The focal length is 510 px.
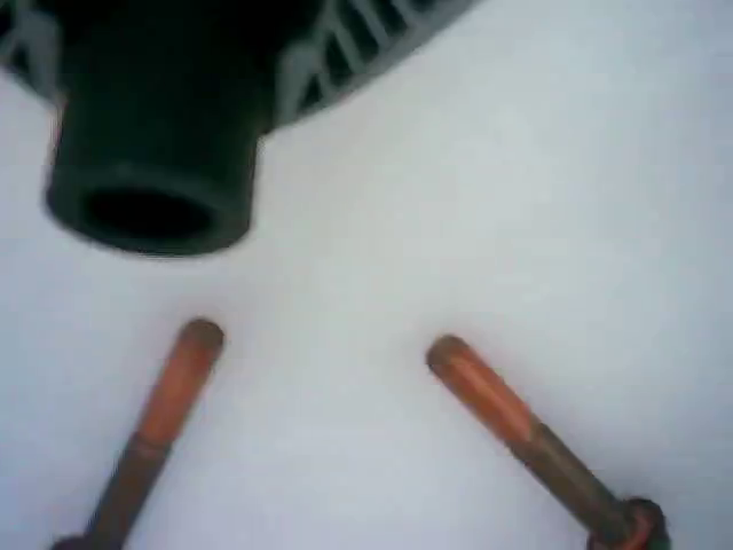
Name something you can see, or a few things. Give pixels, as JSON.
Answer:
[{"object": "black sleeve", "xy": [152, 172]}]

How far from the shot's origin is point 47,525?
0.612 ft

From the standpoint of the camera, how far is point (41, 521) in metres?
0.187

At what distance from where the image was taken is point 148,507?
0.628ft

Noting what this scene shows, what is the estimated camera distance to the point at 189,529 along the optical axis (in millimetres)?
187
